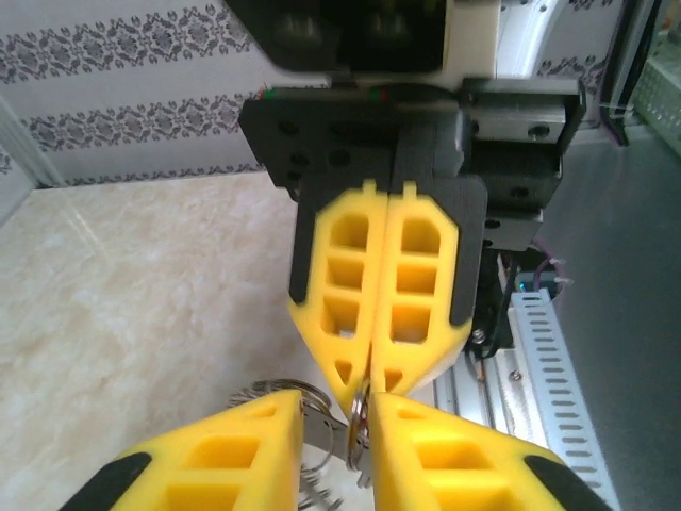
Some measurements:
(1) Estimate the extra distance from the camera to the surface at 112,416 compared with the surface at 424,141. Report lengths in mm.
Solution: 313 mm.
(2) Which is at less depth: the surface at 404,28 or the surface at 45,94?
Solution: The surface at 404,28.
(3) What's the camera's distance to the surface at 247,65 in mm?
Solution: 645 mm.
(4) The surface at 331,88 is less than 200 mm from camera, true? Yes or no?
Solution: Yes.
